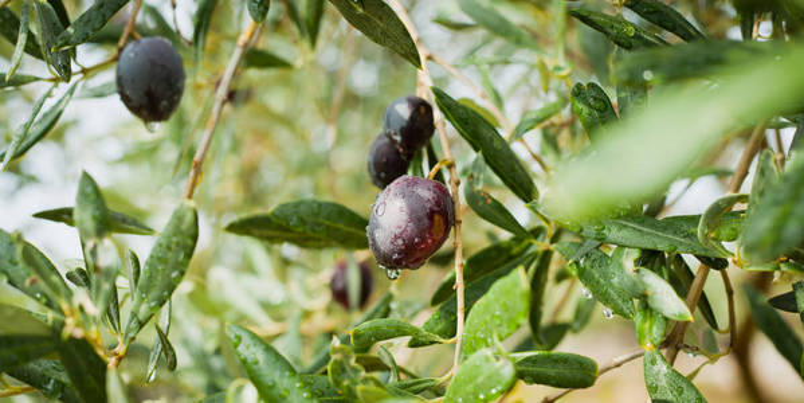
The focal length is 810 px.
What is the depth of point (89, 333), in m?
0.164
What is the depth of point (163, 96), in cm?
24.4
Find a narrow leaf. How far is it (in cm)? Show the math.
Pixel: (648, 235)
Opposite edges: (583, 226), (728, 255)
Size in the image = sqrt((728 - 583)^2 + (255 - 226)^2) = 148 px
Actual size: about 3.2 cm
Depth = focal length * actual size / size in the image = 810 * 3.2 / 148 = 17.5 cm
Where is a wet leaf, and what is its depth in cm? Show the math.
Pixel: (306, 226)
Opposite edges: (230, 223), (365, 226)
Size in the image = sqrt((365 - 230)^2 + (226 - 223)^2) = 135 px
Actual size: about 3.8 cm
Depth = focal length * actual size / size in the image = 810 * 3.8 / 135 = 22.8 cm
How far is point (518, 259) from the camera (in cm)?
22.8
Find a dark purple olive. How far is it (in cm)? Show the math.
Pixel: (410, 222)
Opposite edges: (381, 265), (436, 182)
Size in the image = sqrt((436 - 381)^2 + (265 - 182)^2) = 100 px
Actual size: about 2.3 cm
Depth = focal length * actual size / size in the image = 810 * 2.3 / 100 = 18.6 cm
